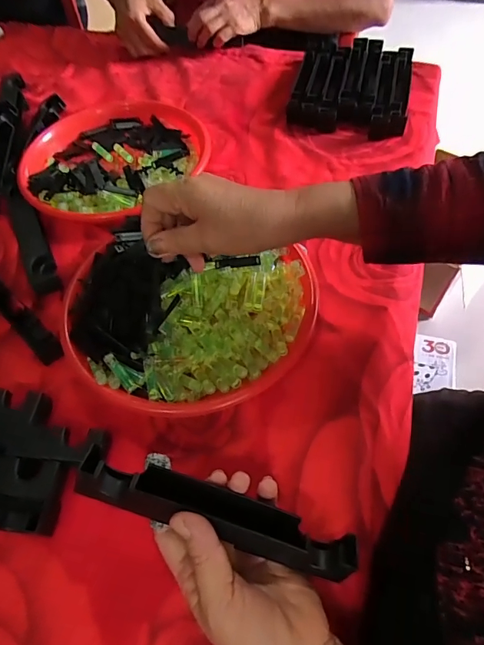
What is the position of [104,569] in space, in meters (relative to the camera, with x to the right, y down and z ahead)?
(-0.106, 0.190, 0.328)

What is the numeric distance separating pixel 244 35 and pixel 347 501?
78.1 centimetres

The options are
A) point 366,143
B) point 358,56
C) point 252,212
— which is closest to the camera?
point 252,212

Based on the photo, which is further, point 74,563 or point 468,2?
point 468,2

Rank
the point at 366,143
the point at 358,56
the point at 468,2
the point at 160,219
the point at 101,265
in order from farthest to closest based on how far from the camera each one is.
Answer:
the point at 468,2, the point at 358,56, the point at 366,143, the point at 101,265, the point at 160,219

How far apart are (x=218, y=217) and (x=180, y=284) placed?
0.369 feet

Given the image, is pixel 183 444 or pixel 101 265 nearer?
pixel 183 444

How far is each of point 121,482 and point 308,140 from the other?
20.33 inches

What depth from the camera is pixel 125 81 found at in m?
0.726

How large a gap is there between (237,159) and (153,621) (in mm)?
533

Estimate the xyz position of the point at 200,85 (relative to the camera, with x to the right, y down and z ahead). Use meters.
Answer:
(-0.069, -0.393, 0.709)

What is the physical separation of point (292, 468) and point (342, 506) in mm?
48

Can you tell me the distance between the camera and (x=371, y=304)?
44.8 cm

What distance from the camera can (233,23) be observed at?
0.734m

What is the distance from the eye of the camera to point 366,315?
43.9 centimetres

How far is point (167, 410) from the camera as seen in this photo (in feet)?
1.219

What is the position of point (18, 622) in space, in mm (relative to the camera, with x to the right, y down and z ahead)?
(-167, 225, 320)

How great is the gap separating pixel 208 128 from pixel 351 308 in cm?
36.4

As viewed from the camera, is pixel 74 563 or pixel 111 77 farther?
pixel 111 77

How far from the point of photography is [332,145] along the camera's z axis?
1.973ft

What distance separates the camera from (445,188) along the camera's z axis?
0.326 meters

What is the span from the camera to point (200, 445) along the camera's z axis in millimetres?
377

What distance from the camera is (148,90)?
715mm
